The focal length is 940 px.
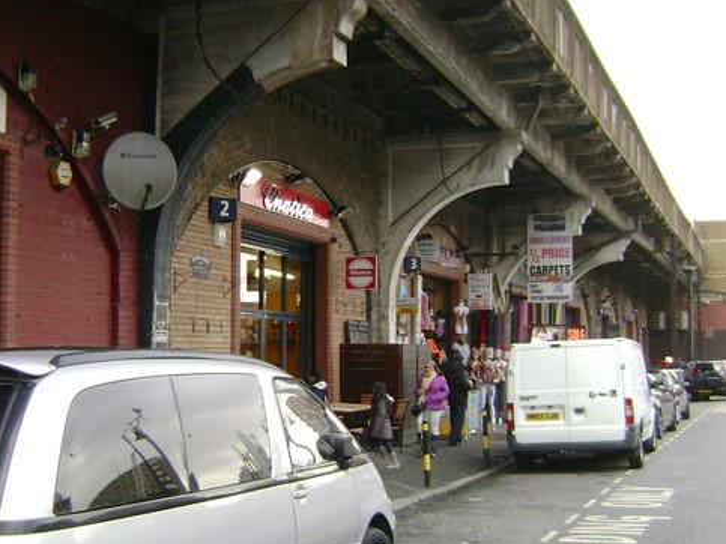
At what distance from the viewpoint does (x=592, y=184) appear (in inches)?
956

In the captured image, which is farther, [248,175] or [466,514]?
[248,175]

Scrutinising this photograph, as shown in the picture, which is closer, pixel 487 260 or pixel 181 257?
pixel 181 257

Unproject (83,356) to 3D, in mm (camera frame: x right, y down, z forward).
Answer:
(-1177, 358, 3953)

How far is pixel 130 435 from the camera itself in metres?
3.94

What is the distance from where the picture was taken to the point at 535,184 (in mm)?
23131

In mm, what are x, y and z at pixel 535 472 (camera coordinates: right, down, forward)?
(2644, 3069, 14266)

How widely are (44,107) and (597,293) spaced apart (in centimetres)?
3594

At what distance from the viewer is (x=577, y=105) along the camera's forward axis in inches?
684

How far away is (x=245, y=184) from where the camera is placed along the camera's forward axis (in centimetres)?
1337

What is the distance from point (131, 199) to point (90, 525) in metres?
7.09

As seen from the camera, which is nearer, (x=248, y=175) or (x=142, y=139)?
(x=142, y=139)

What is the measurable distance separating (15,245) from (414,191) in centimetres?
1010

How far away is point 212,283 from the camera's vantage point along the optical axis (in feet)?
41.3

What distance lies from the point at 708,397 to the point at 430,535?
3218cm

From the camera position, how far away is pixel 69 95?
32.8 feet

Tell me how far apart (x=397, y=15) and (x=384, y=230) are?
7087 millimetres

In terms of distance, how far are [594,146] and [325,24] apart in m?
11.5

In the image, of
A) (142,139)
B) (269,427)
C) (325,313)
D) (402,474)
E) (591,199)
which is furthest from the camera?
(591,199)

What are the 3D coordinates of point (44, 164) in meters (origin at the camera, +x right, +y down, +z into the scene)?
(-3.27, -1.10, 9.67)

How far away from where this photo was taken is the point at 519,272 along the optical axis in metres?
29.2

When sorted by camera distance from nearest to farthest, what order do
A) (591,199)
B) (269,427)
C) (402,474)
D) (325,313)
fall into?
1. (269,427)
2. (402,474)
3. (325,313)
4. (591,199)

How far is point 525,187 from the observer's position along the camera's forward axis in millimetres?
23508
